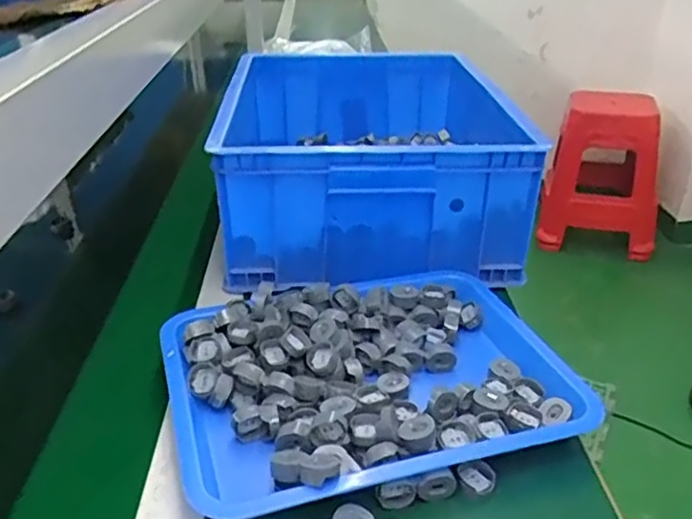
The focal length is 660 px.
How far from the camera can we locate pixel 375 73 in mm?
1023

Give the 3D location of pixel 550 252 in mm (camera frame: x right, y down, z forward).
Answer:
(690, -24, 2235)

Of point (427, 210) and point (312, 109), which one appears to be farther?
point (312, 109)

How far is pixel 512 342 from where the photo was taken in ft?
2.055

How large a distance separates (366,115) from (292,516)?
2.402 ft

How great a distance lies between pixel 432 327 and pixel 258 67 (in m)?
0.555

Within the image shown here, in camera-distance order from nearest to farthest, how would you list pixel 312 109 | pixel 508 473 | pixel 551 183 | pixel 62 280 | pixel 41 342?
pixel 508 473 → pixel 312 109 → pixel 41 342 → pixel 62 280 → pixel 551 183

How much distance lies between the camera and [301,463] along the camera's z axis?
0.465m

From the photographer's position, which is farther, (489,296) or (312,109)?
(312,109)

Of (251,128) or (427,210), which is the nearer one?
(427,210)

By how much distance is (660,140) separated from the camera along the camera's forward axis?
2.010 meters

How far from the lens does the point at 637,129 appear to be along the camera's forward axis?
1952 mm

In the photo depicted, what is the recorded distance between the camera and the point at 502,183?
68.3cm

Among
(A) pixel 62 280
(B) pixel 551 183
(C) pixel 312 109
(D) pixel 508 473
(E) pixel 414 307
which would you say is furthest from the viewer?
(B) pixel 551 183

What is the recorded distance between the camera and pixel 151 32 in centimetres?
118.4

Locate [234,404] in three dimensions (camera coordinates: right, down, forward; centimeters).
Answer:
(-9.3, 12.1, 55.4)

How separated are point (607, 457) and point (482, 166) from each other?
1101mm

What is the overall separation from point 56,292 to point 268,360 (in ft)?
2.773

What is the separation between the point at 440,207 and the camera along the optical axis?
69.0 centimetres

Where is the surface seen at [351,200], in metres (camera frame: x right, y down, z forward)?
(0.006, -0.060, 0.681)

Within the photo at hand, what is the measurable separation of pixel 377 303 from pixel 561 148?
1764 millimetres

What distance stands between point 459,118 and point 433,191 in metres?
0.340

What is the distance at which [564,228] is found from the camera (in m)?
2.222
